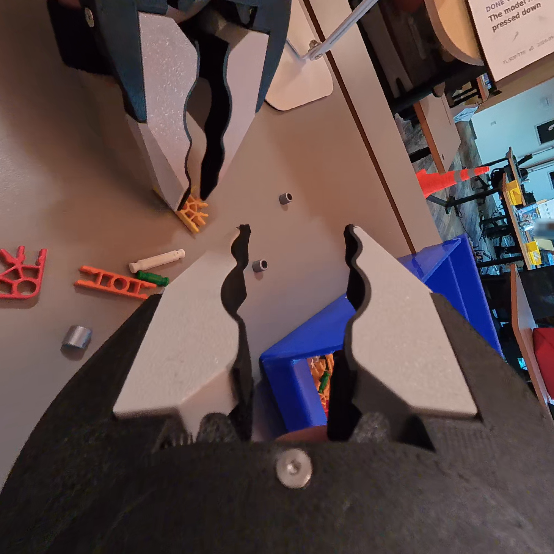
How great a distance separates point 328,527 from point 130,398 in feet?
0.147

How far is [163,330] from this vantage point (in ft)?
0.269

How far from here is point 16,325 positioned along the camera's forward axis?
14.5cm

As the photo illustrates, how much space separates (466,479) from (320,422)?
0.157 m

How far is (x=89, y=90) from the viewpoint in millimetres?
178

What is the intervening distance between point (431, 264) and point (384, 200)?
217mm

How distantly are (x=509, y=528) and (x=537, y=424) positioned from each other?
2.4cm

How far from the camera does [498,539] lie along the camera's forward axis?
43 mm

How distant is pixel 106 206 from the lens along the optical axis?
0.177 meters

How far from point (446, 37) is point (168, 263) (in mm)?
259

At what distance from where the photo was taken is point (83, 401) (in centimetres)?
6.7

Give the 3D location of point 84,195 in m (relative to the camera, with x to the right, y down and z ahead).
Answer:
(-0.103, -0.045, 0.169)

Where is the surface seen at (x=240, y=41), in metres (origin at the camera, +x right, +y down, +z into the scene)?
(-0.017, -0.113, 0.140)

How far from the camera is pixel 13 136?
152 millimetres

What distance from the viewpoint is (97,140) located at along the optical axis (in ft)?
0.582

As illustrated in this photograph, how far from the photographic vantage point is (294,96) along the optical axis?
0.319 m

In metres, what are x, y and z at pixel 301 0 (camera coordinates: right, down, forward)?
(0.032, -0.360, 0.371)

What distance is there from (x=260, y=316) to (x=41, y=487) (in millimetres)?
189
